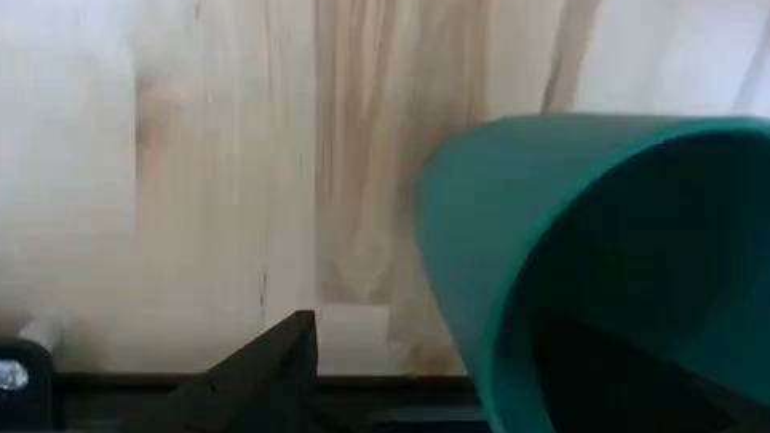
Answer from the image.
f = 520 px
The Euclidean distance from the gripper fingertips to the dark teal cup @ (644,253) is 8.2 centimetres.
